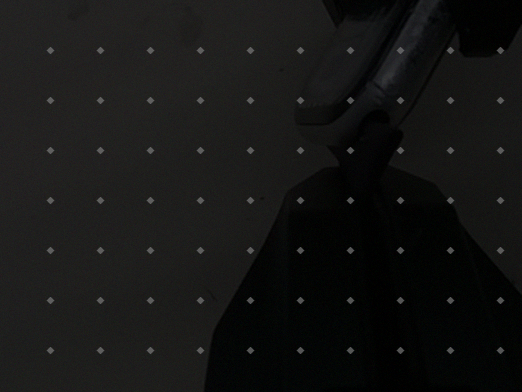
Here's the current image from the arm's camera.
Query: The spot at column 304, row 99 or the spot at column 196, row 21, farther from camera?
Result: the spot at column 196, row 21
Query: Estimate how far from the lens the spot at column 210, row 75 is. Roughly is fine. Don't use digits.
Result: twenty centimetres
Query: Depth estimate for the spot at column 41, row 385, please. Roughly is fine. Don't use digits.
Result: seventeen centimetres
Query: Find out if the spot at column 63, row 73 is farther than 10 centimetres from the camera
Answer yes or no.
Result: yes
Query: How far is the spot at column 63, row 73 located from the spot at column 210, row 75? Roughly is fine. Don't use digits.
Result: six centimetres
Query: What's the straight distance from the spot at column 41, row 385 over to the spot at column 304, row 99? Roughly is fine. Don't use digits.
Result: eleven centimetres
